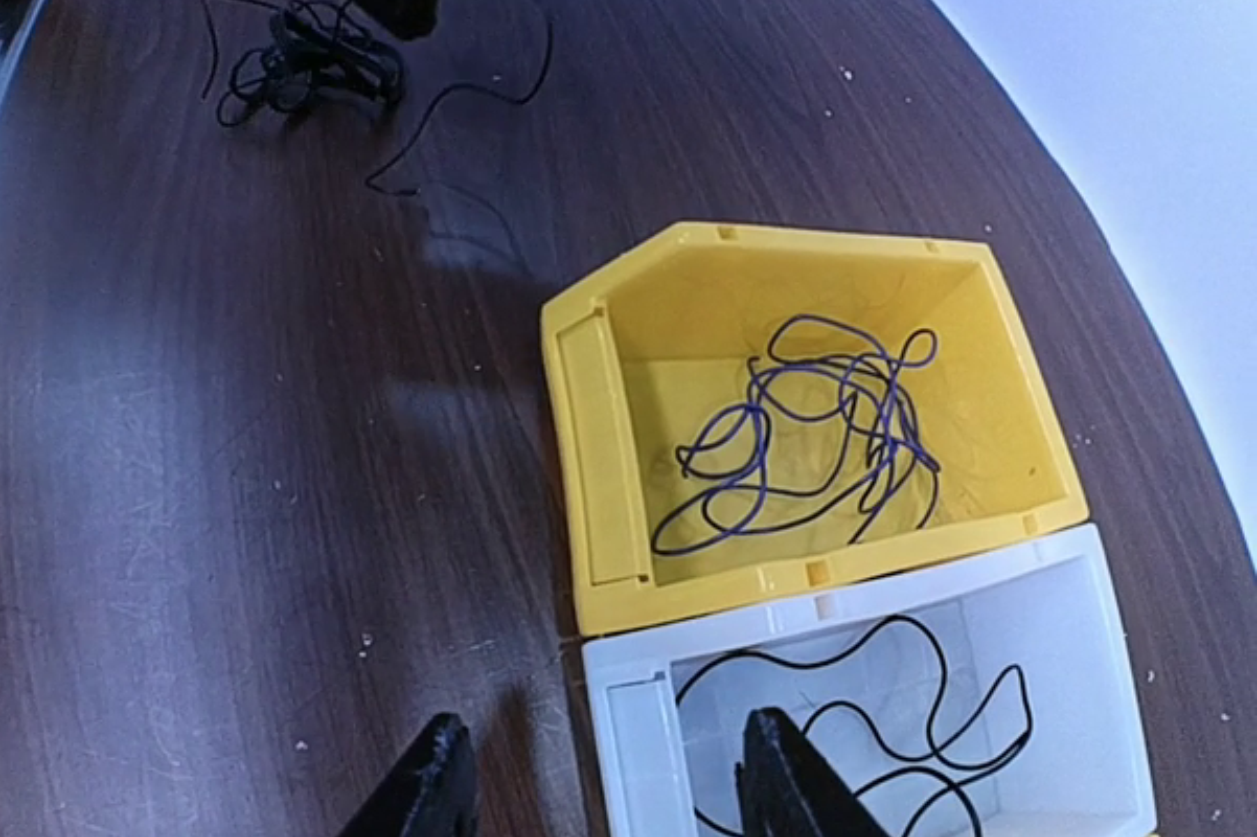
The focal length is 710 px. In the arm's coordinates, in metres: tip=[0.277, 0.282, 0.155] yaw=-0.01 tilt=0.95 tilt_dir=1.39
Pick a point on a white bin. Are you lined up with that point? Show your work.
White bin: at (1032, 603)
Going straight down, the gripper lands at: (511, 742)
Gap right in the picture ≈ 0.189 m
Gap up in the picture ≈ 0.034 m
Picture right, in the arm's axes = (cos(yaw), sin(yaw)) = (cos(-0.01), sin(-0.01)) = (1.000, -0.010)
Picture up, in the arm's axes = (-sin(yaw), cos(yaw)) = (0.010, 1.000)
Move = gap right · picture right + gap up · picture up = 0.189 · (1.000, -0.010) + 0.034 · (0.010, 1.000) = (0.189, 0.032) m
New position = tip + move = (0.277, 0.282) + (0.189, 0.032) = (0.466, 0.314) m
Distance to move = √(0.189² + 0.032²) = 0.192 m
Lined up (within 0.02 m)? 0.192 ≥ 0.02, so no
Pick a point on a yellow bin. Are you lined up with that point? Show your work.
Yellow bin: at (651, 342)
Going straight down, the gripper lands at: (511, 742)
Gap right in the picture ≈ 0.048 m
Gap up in the picture ≈ 0.147 m
Picture right, in the arm's axes = (cos(yaw), sin(yaw)) = (cos(-0.01), sin(-0.01)) = (1.000, -0.010)
Picture up, in the arm's axes = (-sin(yaw), cos(yaw)) = (0.010, 1.000)
Move = gap right · picture right + gap up · picture up = 0.048 · (1.000, -0.010) + 0.147 · (0.010, 1.000) = (0.049, 0.147) m
New position = tip + move = (0.277, 0.282) + (0.049, 0.147) = (0.326, 0.429) m
Distance to move = √(0.049² + 0.147²) = 0.155 m
Lined up (within 0.02 m)? 0.155 ≥ 0.02, so no
